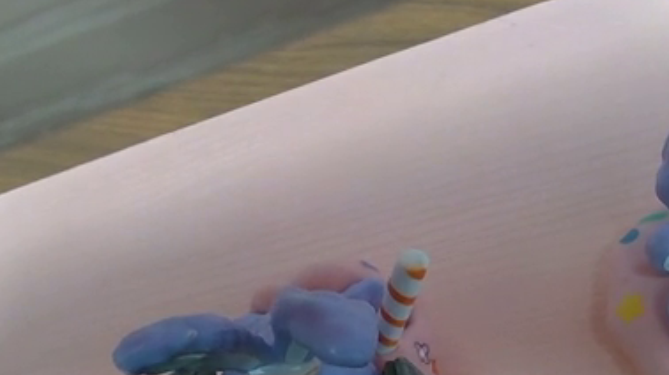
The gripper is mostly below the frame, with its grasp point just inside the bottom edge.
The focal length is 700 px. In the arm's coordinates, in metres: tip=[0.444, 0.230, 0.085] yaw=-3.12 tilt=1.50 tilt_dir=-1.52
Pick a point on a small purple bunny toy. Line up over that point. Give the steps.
Small purple bunny toy: at (317, 367)
Going straight down, the gripper lands at: (297, 372)
Error right in the picture ~ 0.010 m
Error up in the picture ~ -0.009 m
Picture right, in the arm's axes = (cos(yaw), sin(yaw)) = (cos(-3.12), sin(-3.12)) = (-1.000, -0.022)
Picture up, in the arm's axes = (-sin(yaw), cos(yaw)) = (0.022, -1.000)
Move = error right * picture right + error up * picture up = 0.010 * (-1.000, -0.022) + (-0.009) * (0.022, -1.000) = (-0.010, 0.009) m
Goal = tip + move = (0.444, 0.230) + (-0.010, 0.009) = (0.434, 0.239) m
Length of the move = sqrt((-0.010)**2 + 0.009**2) = 0.013 m
Already lined up (within 0.02 m)? 0.013 < 0.02, so yes
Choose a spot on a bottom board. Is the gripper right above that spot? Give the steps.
Bottom board: at (43, 331)
Going straight down, the gripper lands at: (297, 372)
Error right in the picture ~ -0.109 m
Error up in the picture ~ 0.055 m
Picture right, in the arm's axes = (cos(yaw), sin(yaw)) = (cos(-3.12), sin(-3.12)) = (-1.000, -0.022)
Picture up, in the arm's axes = (-sin(yaw), cos(yaw)) = (0.022, -1.000)
Move = error right * picture right + error up * picture up = -0.109 * (-1.000, -0.022) + 0.055 * (0.022, -1.000) = (0.110, -0.053) m
Goal = tip + move = (0.444, 0.230) + (0.110, -0.053) = (0.554, 0.177) m
Length of the move = sqrt(0.110**2 + (-0.053)**2) = 0.122 m
Lined up (within 0.02 m)? 0.122 >= 0.02, so no
